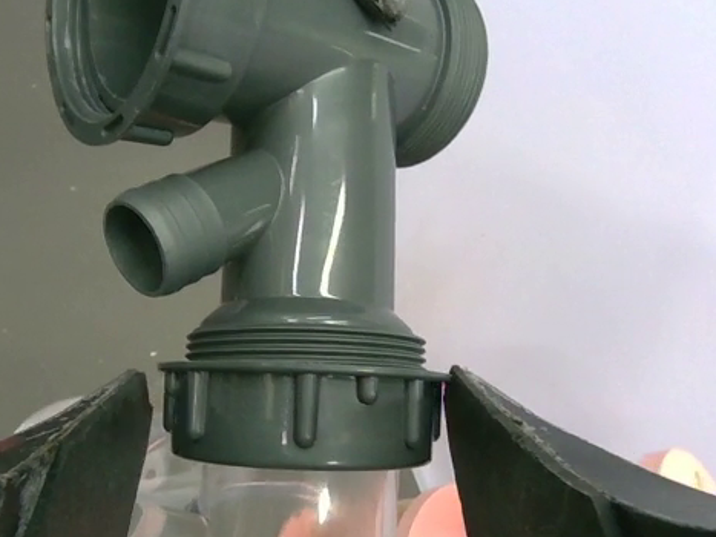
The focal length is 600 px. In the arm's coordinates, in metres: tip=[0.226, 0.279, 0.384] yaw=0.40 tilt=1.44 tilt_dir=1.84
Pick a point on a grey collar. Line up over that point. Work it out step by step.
Grey collar: at (302, 418)
Spot straight below the gripper: (299, 381)
Error right in the image: about -0.017 m
Error up in the image: about -0.018 m
Image right, in the arm's axes = (cos(yaw), sin(yaw)) = (cos(0.40), sin(0.40)) = (0.921, 0.389)
Image up, in the arm's axes = (-sin(yaw), cos(yaw)) = (-0.389, 0.921)
Move = error right * image right + error up * image up = -0.017 * (0.921, 0.389) + (-0.018) * (-0.389, 0.921) = (-0.009, -0.023) m
New position = tip + move = (0.226, 0.279) + (-0.009, -0.023) = (0.217, 0.256) m
Distance to move = sqrt((-0.009)^2 + (-0.023)^2) = 0.025 m
Already lined up (within 0.02 m)? 0.025 >= 0.02, so no
